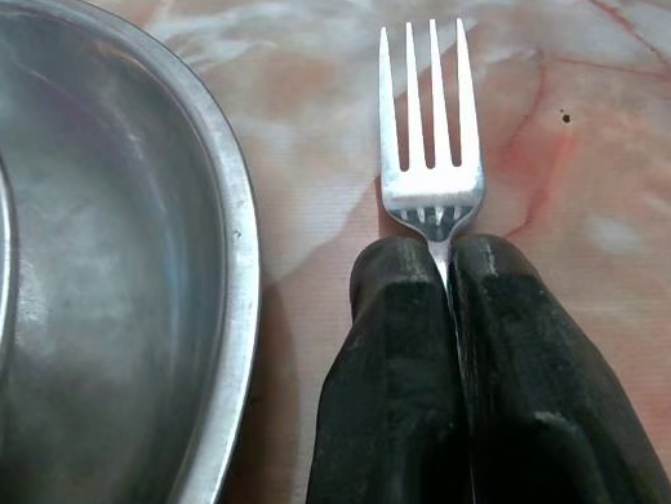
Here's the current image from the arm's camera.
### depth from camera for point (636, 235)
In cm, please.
Roughly 12.1 cm.

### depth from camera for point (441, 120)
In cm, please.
Roughly 14.5 cm.

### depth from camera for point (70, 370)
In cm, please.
Roughly 10.5 cm.

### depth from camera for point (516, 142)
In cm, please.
Roughly 14.0 cm.

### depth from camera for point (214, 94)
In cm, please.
Roughly 15.6 cm.

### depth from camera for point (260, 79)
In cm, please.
Roughly 16.0 cm.

